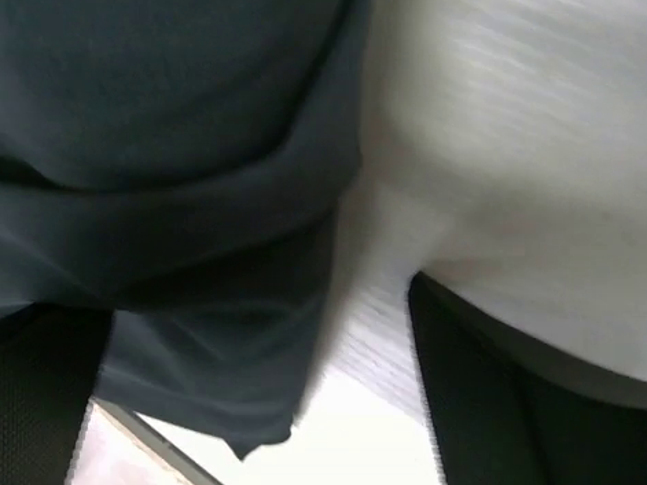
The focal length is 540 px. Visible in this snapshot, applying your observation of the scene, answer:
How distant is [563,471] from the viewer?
2.80 inches

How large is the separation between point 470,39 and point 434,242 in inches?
2.01

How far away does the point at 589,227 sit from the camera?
0.372 feet

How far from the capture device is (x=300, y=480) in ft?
0.859

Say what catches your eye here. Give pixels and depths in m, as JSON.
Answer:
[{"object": "shorts", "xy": [120, 157], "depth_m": 0.092}]

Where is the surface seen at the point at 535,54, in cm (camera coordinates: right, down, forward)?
(3.9, -3.5, 10.0)

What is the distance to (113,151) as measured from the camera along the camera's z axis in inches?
3.58

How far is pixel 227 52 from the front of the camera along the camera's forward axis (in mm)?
82

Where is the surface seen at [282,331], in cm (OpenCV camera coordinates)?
(-1.2, 2.5, 15.0)

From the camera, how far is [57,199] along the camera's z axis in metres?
0.096

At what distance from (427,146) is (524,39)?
3.1 cm

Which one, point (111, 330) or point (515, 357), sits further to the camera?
point (111, 330)

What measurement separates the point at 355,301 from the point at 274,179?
0.072 m

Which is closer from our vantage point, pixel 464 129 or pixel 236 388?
pixel 464 129

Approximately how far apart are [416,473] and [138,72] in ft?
0.574

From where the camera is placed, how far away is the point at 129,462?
39.9cm

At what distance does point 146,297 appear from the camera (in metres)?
0.115

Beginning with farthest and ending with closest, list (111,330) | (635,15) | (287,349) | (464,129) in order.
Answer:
(287,349), (111,330), (464,129), (635,15)
